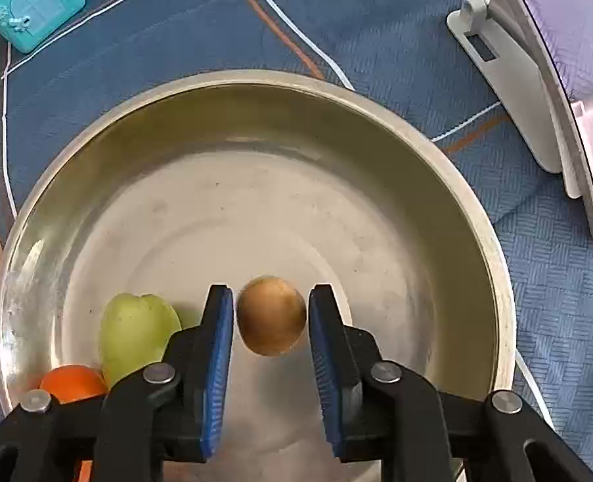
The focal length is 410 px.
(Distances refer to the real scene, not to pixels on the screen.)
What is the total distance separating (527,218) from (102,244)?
0.211 metres

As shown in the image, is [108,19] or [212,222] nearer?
[212,222]

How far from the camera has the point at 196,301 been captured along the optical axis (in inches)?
7.17

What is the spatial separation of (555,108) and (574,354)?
0.110m

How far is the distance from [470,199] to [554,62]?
0.071 metres

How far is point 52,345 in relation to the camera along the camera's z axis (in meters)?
0.178

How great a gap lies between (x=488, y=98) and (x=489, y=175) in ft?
0.144

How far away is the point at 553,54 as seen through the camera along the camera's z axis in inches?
5.03

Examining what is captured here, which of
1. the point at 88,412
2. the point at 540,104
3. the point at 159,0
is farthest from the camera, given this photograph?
the point at 159,0

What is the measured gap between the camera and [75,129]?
8.09 inches

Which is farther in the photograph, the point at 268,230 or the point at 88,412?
the point at 268,230

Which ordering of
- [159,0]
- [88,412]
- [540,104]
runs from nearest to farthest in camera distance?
[88,412] → [540,104] → [159,0]

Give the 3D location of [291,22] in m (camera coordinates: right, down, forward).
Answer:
(-0.001, -0.126, 0.210)

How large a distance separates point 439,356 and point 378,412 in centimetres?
9.3

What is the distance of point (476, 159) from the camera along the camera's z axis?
7.00 inches

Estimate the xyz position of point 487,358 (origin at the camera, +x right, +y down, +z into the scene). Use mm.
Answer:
(71, 45, 133)

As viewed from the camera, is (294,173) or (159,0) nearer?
(294,173)

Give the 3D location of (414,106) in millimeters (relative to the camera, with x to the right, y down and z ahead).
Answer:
(60, -66, 188)

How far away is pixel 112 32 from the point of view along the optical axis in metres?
0.228

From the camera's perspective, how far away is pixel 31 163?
20.5 centimetres

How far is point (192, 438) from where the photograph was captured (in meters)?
0.068

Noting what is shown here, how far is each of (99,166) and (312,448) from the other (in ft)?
0.548

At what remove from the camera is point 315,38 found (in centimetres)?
20.5
